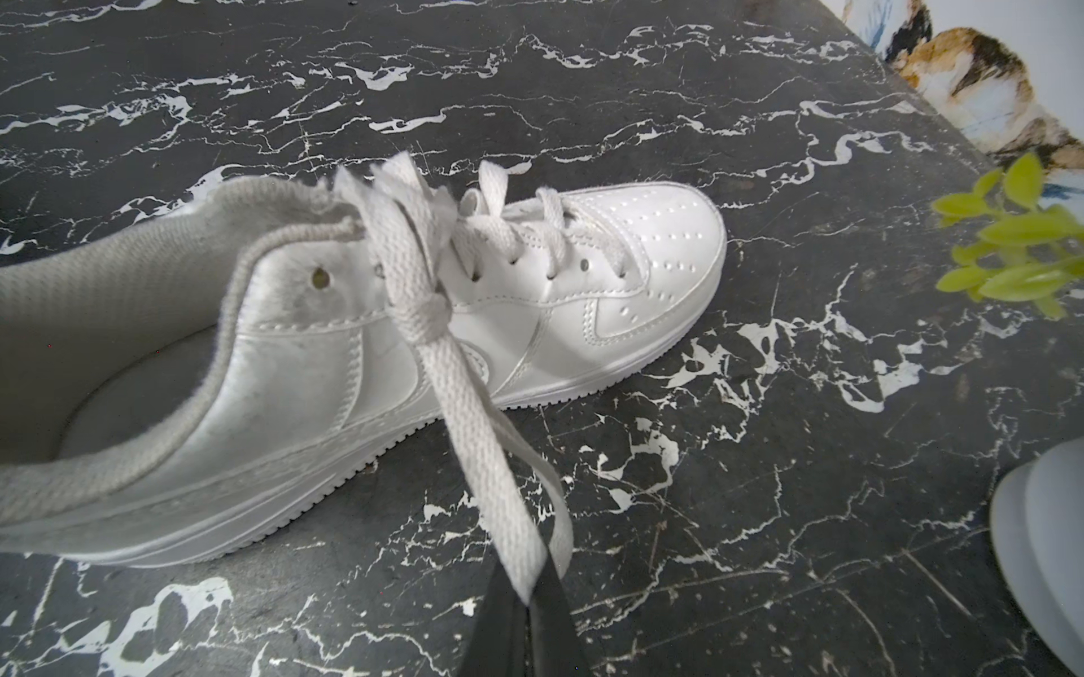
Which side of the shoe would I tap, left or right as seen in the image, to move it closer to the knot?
left
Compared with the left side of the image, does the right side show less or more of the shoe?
less
